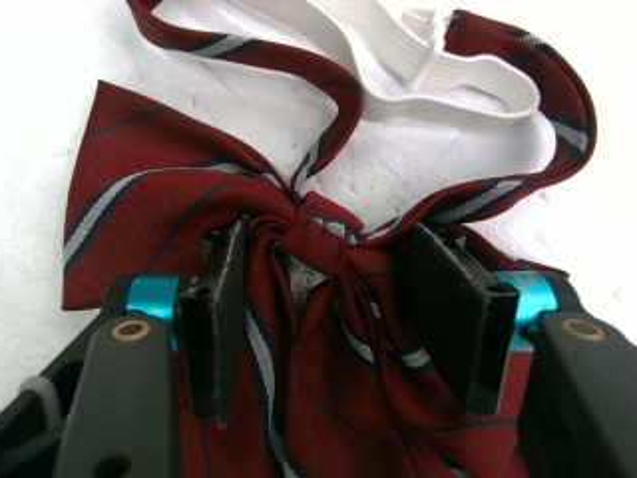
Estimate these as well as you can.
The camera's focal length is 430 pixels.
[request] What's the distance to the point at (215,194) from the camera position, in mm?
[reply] 89 millimeters
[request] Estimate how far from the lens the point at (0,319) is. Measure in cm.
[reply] 10 centimeters
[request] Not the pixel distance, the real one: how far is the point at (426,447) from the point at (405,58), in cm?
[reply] 9 centimeters
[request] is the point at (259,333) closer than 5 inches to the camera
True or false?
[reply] true
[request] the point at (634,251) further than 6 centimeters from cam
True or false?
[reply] true
